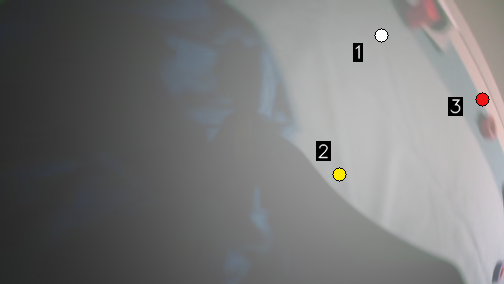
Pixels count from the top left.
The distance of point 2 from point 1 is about 7in.
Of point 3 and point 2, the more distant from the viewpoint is point 3.
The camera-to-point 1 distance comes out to 11in.
